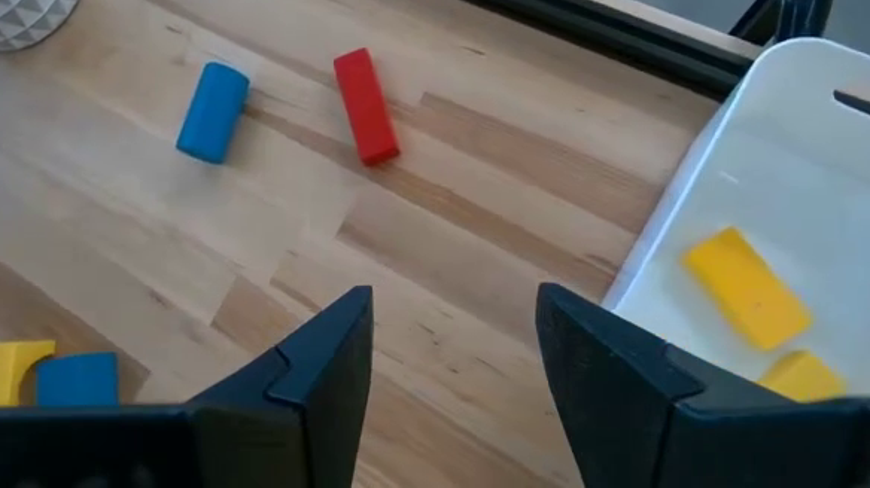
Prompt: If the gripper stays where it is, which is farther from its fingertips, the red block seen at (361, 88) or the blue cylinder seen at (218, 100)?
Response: blue cylinder

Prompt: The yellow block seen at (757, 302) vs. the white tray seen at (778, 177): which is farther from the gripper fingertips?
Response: white tray

